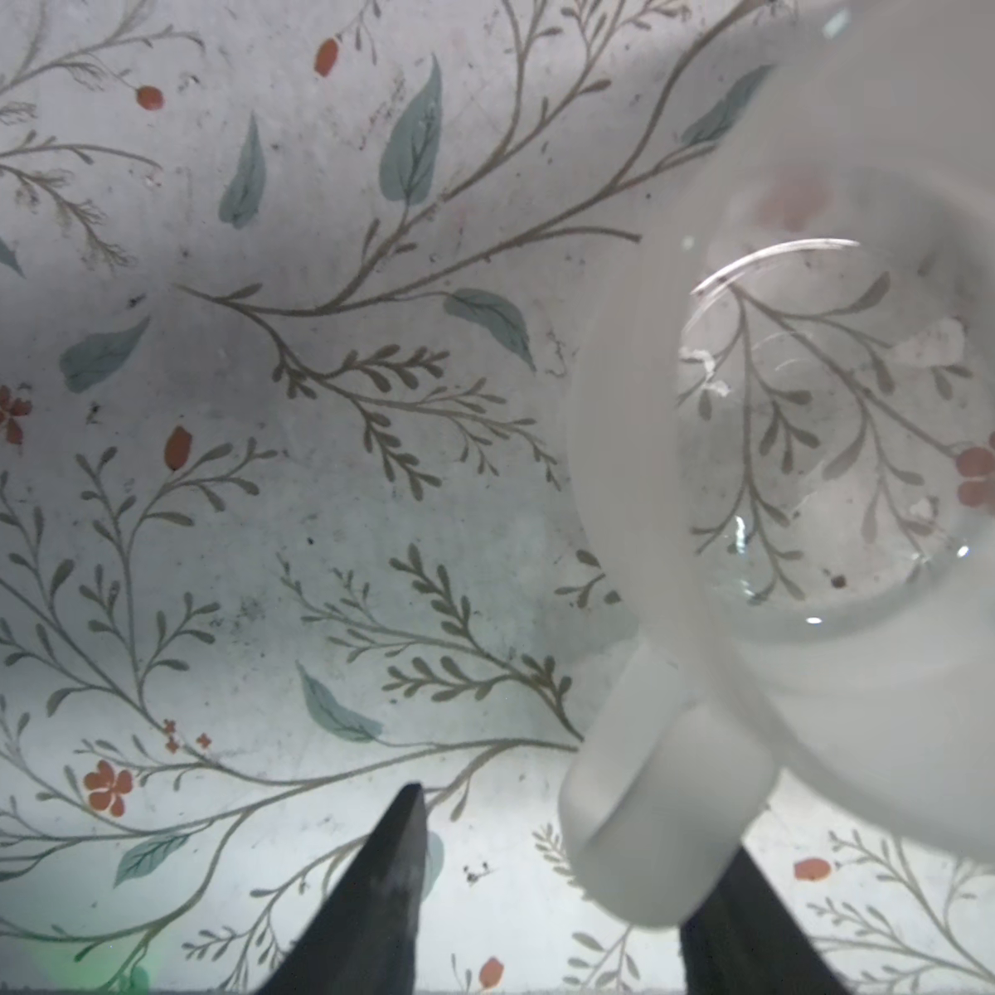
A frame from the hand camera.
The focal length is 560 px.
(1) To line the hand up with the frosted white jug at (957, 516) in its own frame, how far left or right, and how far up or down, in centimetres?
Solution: The alignment correction needed for the frosted white jug at (957, 516) in the gripper's frame is 9.3 centimetres to the right and 2.8 centimetres up.
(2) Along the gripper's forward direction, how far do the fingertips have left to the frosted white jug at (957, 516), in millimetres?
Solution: Still 47 millimetres.
